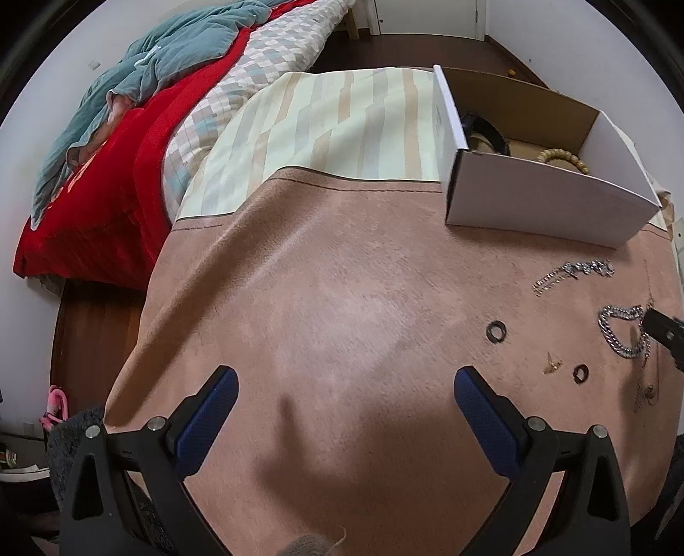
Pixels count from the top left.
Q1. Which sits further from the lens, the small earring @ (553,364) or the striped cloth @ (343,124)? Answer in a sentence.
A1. Seen from the camera, of the striped cloth @ (343,124) and the small earring @ (553,364) the further one is the striped cloth.

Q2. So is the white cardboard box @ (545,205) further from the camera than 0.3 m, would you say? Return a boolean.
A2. False

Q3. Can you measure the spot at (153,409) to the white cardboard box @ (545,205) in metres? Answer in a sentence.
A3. From the spot at (153,409) to the white cardboard box @ (545,205) it is 0.325 m.

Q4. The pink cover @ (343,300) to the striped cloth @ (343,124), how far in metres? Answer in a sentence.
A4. The direct distance between the pink cover @ (343,300) and the striped cloth @ (343,124) works out to 0.153 m.

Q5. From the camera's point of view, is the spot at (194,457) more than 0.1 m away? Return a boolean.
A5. False

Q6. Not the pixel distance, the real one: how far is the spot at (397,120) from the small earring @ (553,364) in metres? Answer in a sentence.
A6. The distance from the spot at (397,120) to the small earring @ (553,364) is 0.234 m.

